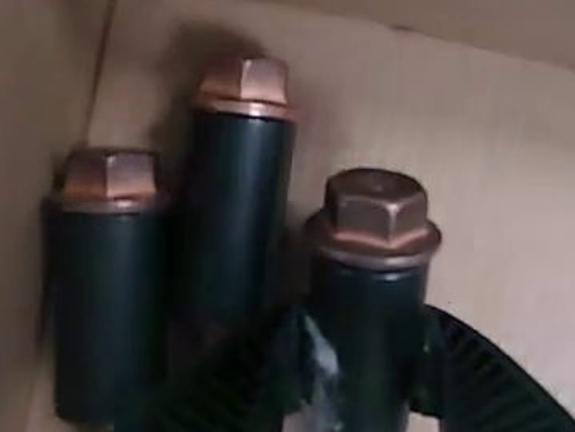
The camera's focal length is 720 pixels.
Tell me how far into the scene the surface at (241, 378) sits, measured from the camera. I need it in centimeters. 10.9
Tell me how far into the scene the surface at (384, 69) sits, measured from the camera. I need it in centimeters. 13.2
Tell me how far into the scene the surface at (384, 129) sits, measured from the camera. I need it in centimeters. 13.3
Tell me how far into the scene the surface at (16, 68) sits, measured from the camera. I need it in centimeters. 11.0
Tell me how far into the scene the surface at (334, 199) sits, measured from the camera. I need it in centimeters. 10.7
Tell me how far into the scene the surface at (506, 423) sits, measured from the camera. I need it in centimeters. 9.5
